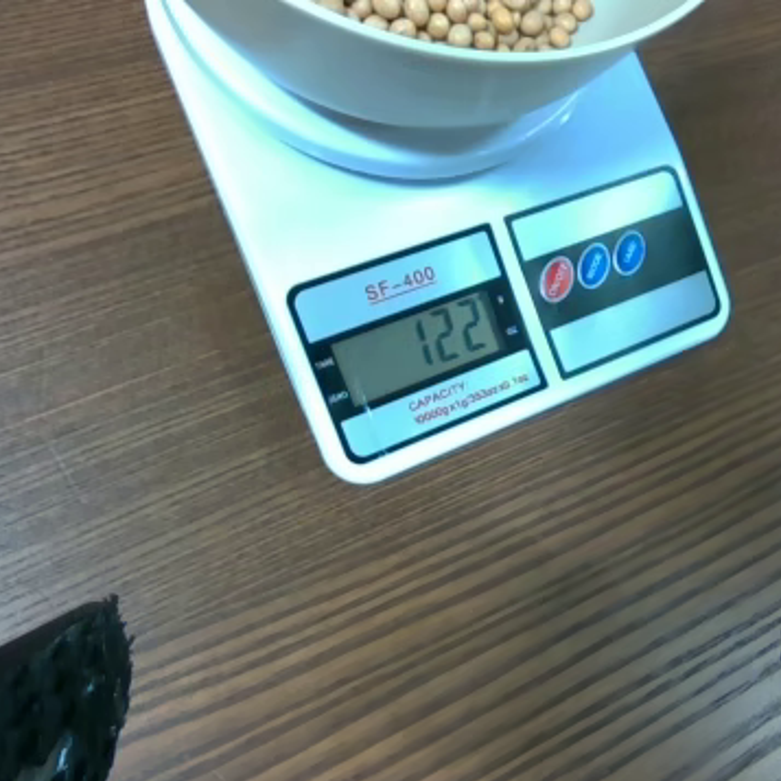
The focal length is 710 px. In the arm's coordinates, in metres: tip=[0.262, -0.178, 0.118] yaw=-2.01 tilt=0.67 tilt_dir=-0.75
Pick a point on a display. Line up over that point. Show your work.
Display: at (445, 337)
Spot straight below the gripper: (371, 577)
Offset right in the image ≈ 0.018 m
Offset up in the image ≈ 0.072 m
Image right, in the arm's axes = (cos(yaw), sin(yaw)) = (cos(-2.01), sin(-2.01)) = (-0.425, -0.905)
Image up, in the arm's axes = (-sin(yaw), cos(yaw)) = (0.905, -0.425)
Move = offset right × image right + offset up × image up = 0.018 × (-0.425, -0.905) + 0.072 × (0.905, -0.425) = (0.058, -0.047) m
New position = tip + move = (0.262, -0.178) + (0.058, -0.047) = (0.320, -0.225) m
Distance to move = √(0.058² + (-0.047)²) = 0.075 m
Lined up before the move (within 0.02 m)? 0.075 ≥ 0.02, so no
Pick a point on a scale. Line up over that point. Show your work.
Scale: at (484, 270)
Spot straight below the gripper: (371, 577)
Offset right in the image ≈ 0.030 m
Offset up in the image ≈ 0.095 m
Image right, in the arm's axes = (cos(yaw), sin(yaw)) = (cos(-2.01), sin(-2.01)) = (-0.425, -0.905)
Image up, in the arm's axes = (-sin(yaw), cos(yaw)) = (0.905, -0.425)
Move = offset right × image right + offset up × image up = 0.030 × (-0.425, -0.905) + 0.095 × (0.905, -0.425) = (0.073, -0.068) m
New position = tip + move = (0.262, -0.178) + (0.073, -0.068) = (0.335, -0.246) m
Distance to move = √(0.073² + (-0.068)²) = 0.100 m
Lined up before the move (within 0.02 m)? 0.100 ≥ 0.02, so no
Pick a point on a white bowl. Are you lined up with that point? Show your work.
White bowl: at (397, 79)
Spot straight below the gripper: (371, 577)
Offset right in the image ≈ -0.008 m (measured in the arm's xy plane; from this camera angle, the point appears right of the landing spot)
Offset up in the image ≈ 0.109 m
Image right, in the arm's axes = (cos(yaw), sin(yaw)) = (cos(-2.01), sin(-2.01)) = (-0.425, -0.905)
Image up, in the arm's axes = (-sin(yaw), cos(yaw)) = (0.905, -0.425)
Move = offset right × image right + offset up × image up = -0.008 × (-0.425, -0.905) + 0.109 × (0.905, -0.425) = (0.102, -0.039) m
New position = tip + move = (0.262, -0.178) + (0.102, -0.039) = (0.364, -0.217) m
Distance to move = √(0.102² + (-0.039)²) = 0.109 m
Lined up (within 0.02 m)? 0.109 ≥ 0.02, so no
